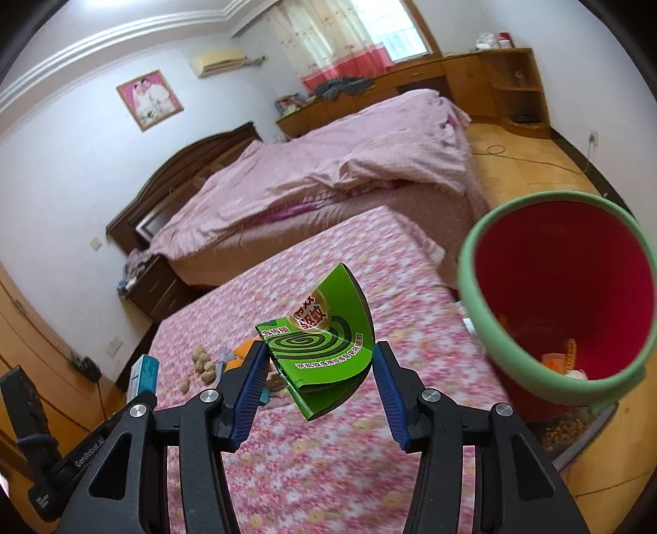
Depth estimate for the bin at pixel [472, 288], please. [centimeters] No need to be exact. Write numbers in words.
Nineteen centimetres.
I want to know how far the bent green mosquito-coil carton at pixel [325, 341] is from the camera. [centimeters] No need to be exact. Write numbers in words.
Thirteen centimetres.
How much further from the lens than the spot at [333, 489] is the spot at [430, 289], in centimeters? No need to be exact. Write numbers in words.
Nine centimetres.
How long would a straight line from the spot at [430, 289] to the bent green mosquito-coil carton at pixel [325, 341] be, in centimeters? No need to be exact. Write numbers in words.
Sixteen centimetres.
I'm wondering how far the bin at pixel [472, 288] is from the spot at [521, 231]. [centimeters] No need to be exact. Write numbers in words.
Fifteen centimetres.
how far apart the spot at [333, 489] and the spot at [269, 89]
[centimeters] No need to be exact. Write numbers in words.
Four hundred eight centimetres.
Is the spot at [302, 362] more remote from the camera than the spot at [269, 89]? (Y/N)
N.
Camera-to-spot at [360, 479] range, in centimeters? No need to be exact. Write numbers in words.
Fourteen centimetres.
